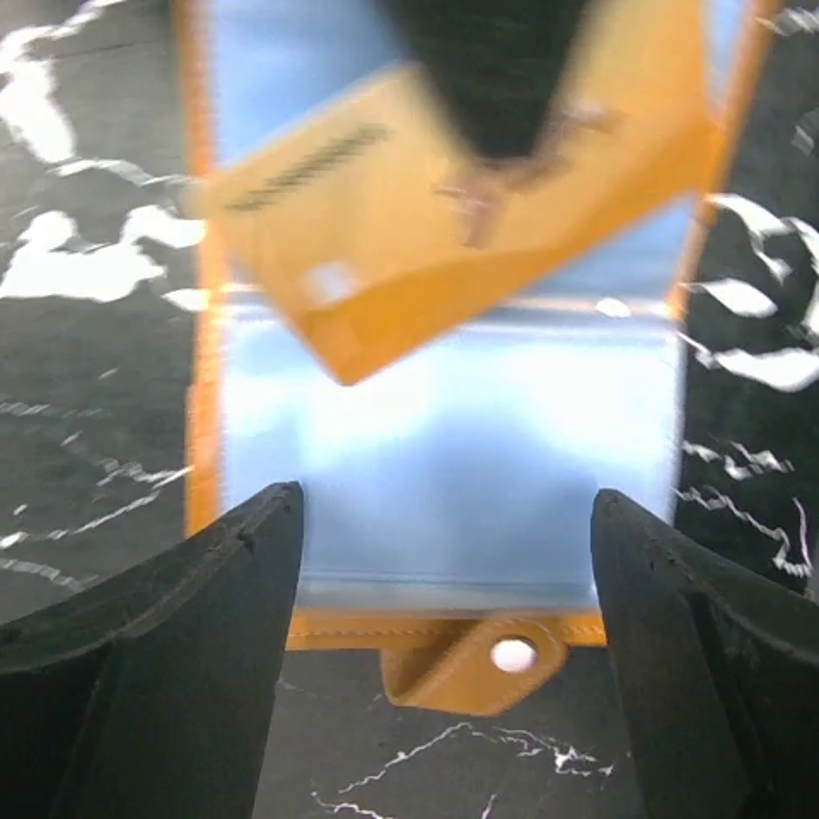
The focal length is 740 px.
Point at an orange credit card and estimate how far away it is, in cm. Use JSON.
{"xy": [384, 231], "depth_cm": 12.3}
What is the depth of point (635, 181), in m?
0.14
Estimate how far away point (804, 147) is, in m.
0.16
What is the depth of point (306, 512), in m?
0.16
